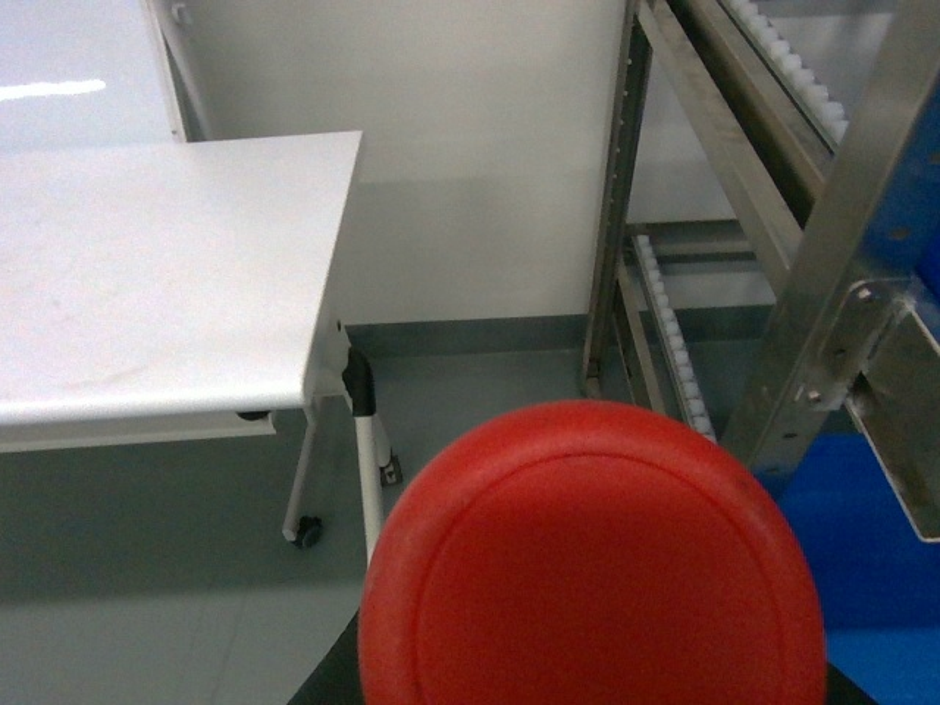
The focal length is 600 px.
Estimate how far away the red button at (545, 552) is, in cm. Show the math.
Actual size: about 5.2 cm
Edges: (375, 552), (802, 552)
Size in pixels = 802 - 375 = 427 px
Distance = focal length * actual size / size in pixels = 600 * 5.2 / 427 = 7.3 cm
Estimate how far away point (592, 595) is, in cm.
7.1
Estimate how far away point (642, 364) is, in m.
1.01
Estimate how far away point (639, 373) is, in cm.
102.0
